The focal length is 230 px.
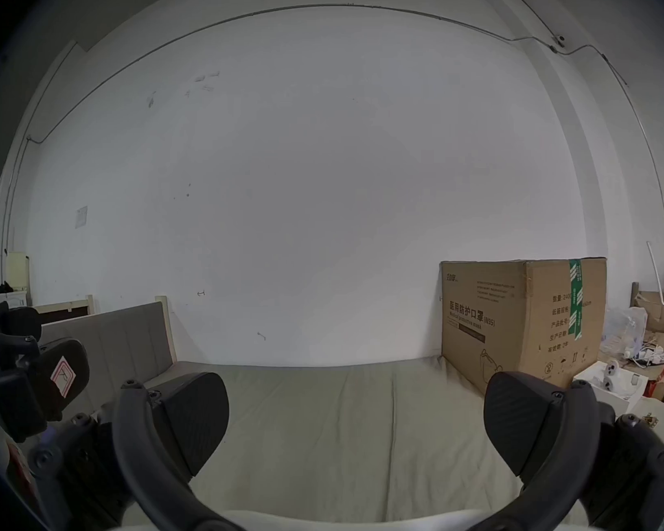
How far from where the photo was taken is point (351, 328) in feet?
3.60

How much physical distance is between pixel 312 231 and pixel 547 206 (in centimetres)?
152.3

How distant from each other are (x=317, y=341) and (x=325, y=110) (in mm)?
1233

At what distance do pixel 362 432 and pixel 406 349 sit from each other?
0.60 m

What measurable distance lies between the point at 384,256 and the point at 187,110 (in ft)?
5.17

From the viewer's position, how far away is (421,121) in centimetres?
107.1

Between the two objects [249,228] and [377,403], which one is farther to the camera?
[249,228]

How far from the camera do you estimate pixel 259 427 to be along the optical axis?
0.60 meters

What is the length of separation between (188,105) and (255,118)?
0.58m

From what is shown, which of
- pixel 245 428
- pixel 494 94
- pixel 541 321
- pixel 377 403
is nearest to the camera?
pixel 541 321

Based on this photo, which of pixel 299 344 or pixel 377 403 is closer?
pixel 377 403

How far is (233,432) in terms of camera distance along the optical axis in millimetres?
559

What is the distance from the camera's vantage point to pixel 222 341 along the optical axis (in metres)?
1.11

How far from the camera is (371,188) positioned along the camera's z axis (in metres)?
1.09

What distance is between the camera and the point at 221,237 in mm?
1116

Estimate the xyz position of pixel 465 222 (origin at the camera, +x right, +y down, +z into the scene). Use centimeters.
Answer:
(70.2, -23.0, 107.2)

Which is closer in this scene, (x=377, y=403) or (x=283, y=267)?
(x=377, y=403)

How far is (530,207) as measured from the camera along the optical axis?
3.426 ft

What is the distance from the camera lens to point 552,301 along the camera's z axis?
1.536ft

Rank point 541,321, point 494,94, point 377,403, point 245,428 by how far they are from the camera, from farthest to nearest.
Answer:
point 494,94, point 377,403, point 245,428, point 541,321

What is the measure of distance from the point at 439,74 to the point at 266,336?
1.90 metres

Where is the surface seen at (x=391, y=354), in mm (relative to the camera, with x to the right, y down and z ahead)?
(298, 454, 1089)

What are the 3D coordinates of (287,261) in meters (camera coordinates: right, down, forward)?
(-0.215, -0.018, 1.105)
